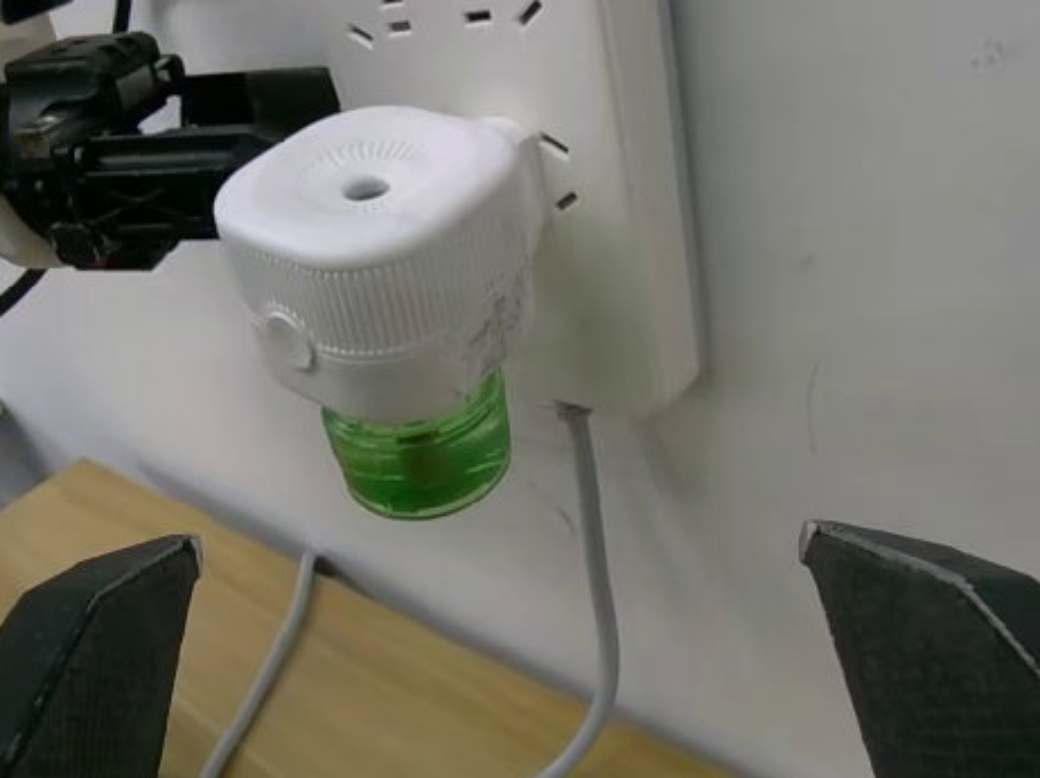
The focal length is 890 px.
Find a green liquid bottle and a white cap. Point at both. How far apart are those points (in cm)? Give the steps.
Green liquid bottle: at (425, 467), depth ≈ 18.5 cm
White cap: at (380, 235), depth ≈ 14.5 cm
Difference across the image ≈ 3.9 cm
Depth difference = 18.5 - 14.5 = 4.0 cm
Distance = sqrt(difference across the image^2 + depth difference^2) = sqrt(3.9^2 + 4.0^2) = 5.6 cm
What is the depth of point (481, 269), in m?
0.16
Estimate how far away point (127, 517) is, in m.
0.61
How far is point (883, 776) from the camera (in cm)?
8.9
